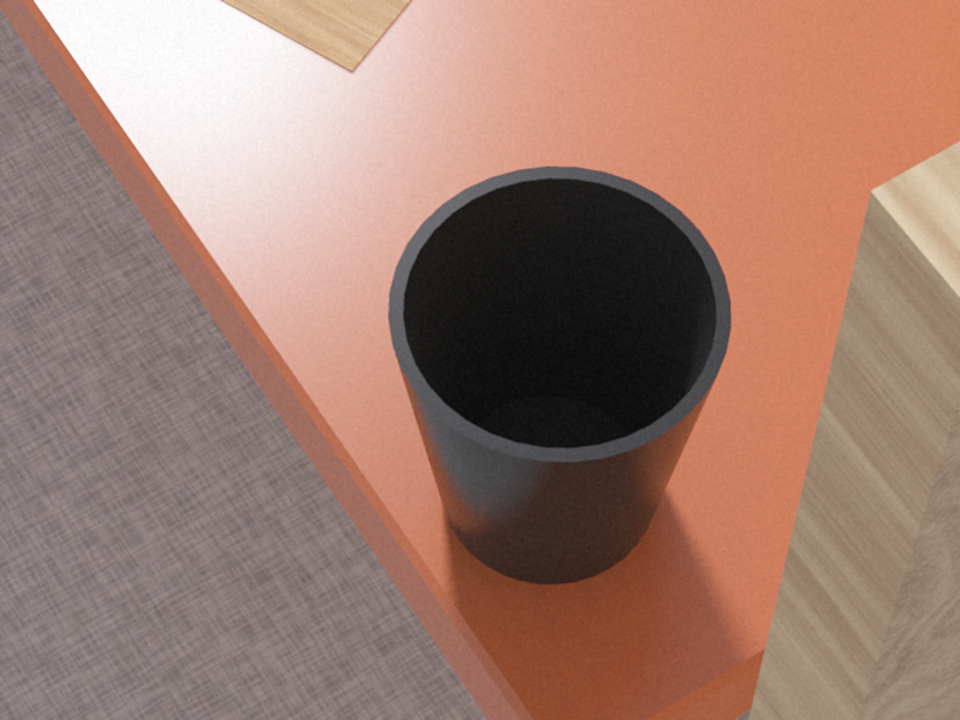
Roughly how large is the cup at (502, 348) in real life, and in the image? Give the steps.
Actual size ≈ 6.7 cm
Opposite edges: (389, 296), (690, 434)
Apparent size = √((690 - 389)² + (434 - 296)²) = 331 px
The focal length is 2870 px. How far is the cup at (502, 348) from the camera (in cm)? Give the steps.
Distance from the camera = focal length × actual size / apparent size = 2870 × 6.7 / 331 = 58.1 cm
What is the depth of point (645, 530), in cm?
63.4
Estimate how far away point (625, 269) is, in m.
0.608
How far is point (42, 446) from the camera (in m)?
1.401
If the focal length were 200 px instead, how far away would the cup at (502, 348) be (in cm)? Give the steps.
Distance from the camera = focal length × actual size / apparent size = 200 × 6.7 / 331 = 4.0 cm
